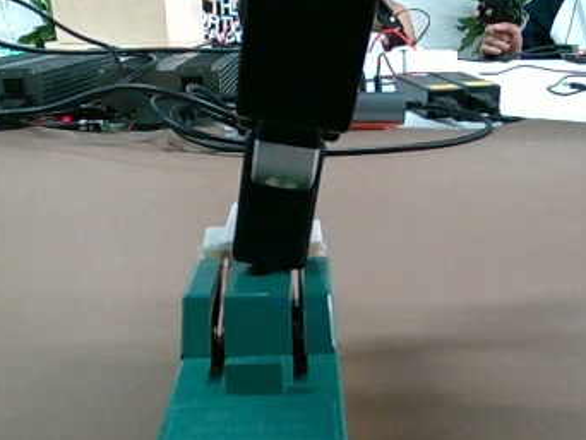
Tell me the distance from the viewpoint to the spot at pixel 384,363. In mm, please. Somewhere near 234 millimeters.
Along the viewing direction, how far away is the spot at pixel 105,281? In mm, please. That's 314 millimeters.
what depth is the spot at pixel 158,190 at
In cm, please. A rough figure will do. Depth: 45 centimeters.
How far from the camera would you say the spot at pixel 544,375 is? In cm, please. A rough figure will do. 22 centimeters, roughly.
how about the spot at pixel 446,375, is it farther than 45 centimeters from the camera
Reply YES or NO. NO
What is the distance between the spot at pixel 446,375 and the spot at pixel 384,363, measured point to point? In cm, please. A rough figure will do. Estimated: 2 centimeters.
